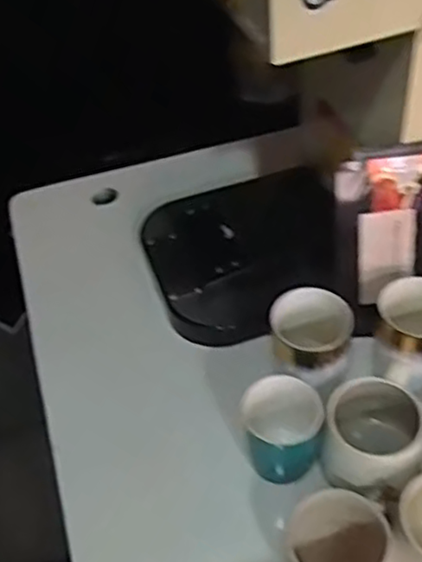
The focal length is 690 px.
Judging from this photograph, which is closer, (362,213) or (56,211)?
(362,213)

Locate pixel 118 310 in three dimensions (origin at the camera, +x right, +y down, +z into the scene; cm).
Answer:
(-9.3, 3.0, 70.2)

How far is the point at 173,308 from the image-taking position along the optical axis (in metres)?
0.703

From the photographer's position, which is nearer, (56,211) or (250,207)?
(250,207)

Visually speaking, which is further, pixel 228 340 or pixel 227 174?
pixel 227 174

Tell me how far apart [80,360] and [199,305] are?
129 millimetres

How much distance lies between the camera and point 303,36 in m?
0.483

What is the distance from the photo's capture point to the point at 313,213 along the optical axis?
0.693m

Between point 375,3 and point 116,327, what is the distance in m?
0.384

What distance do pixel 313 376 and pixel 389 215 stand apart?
15.9cm

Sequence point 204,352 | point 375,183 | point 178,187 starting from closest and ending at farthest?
point 375,183 → point 204,352 → point 178,187

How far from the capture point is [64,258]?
847mm

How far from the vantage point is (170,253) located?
748 millimetres

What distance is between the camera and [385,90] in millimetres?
601

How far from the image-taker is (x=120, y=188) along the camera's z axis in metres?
0.883

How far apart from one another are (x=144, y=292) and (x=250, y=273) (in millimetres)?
111

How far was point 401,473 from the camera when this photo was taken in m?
0.524

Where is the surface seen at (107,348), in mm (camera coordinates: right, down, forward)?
(-102, 67, 693)

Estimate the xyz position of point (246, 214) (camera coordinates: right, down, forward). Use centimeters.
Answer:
(3.8, -7.2, 74.8)

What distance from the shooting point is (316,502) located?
516mm

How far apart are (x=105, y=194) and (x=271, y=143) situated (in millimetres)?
216

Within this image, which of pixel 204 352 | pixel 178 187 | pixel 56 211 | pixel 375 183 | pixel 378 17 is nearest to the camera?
pixel 378 17

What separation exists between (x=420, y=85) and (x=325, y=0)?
0.125 m
